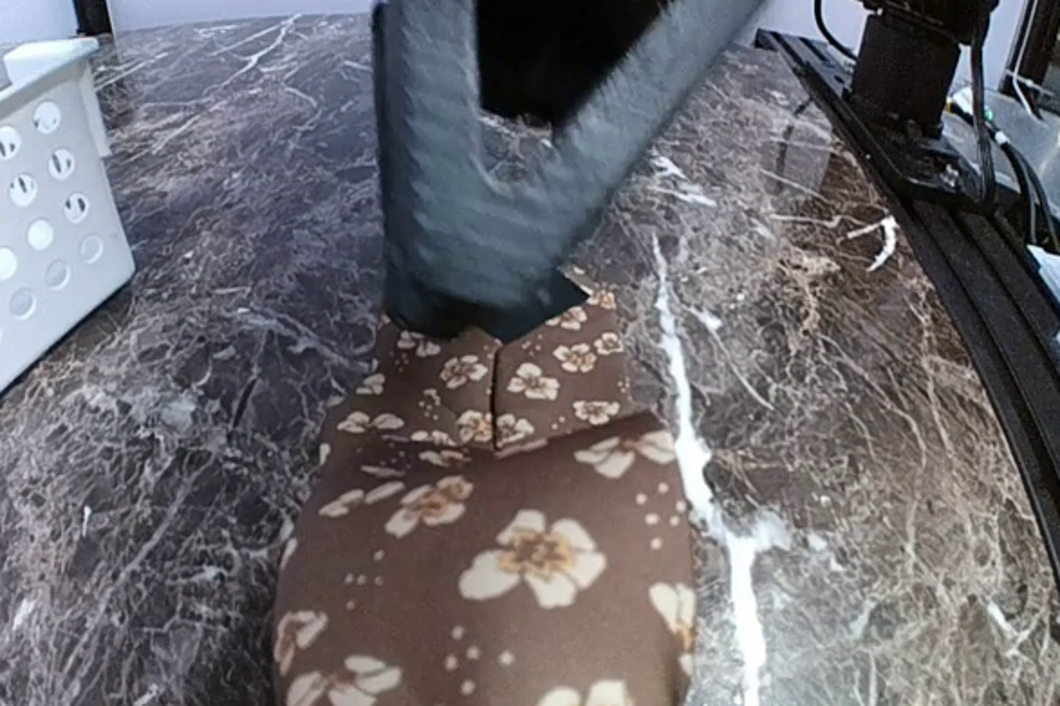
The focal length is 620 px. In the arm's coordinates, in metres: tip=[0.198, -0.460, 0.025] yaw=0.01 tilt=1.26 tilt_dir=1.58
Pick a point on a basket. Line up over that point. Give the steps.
Basket: pixel (22, 239)
Spot straight below the gripper: (496, 684)
Gap right in the picture ~ -0.134 m
Gap up in the picture ~ 0.090 m
Picture right, in the arm's axes = (cos(yaw), sin(yaw)) = (cos(0.01), sin(0.01)) = (1.000, 0.010)
Picture up, in the arm's axes = (-sin(yaw), cos(yaw)) = (-0.010, 1.000)
Move = gap right * picture right + gap up * picture up = -0.134 * (1.000, 0.010) + 0.090 * (-0.010, 1.000) = (-0.135, 0.089) m
Goal = tip + move = (0.198, -0.460) + (-0.135, 0.089) = (0.063, -0.371) m
Distance to move = sqrt((-0.135)**2 + 0.089**2) = 0.162 m
Lined up already (within 0.02 m)? 0.162 >= 0.02, so no
